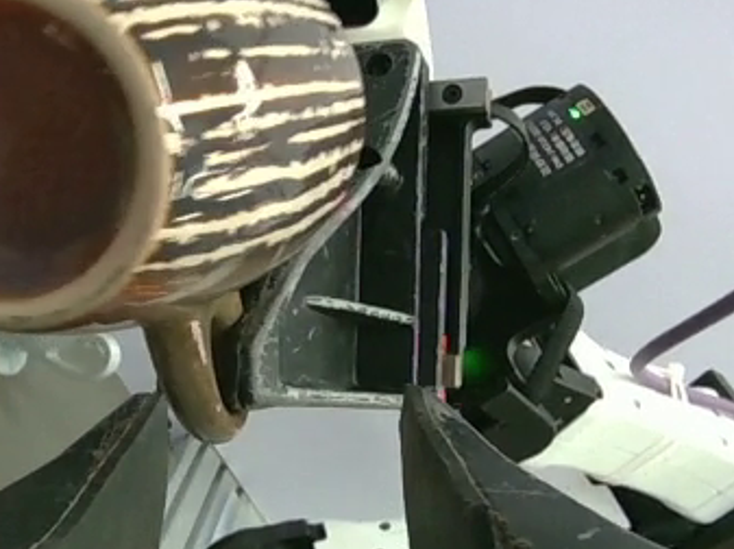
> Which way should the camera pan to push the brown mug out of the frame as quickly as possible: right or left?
right
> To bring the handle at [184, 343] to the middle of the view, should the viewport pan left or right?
left
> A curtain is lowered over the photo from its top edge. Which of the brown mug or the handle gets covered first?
the brown mug
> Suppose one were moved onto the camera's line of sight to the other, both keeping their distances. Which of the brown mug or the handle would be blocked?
the handle
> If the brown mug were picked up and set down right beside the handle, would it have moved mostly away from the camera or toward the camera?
away from the camera
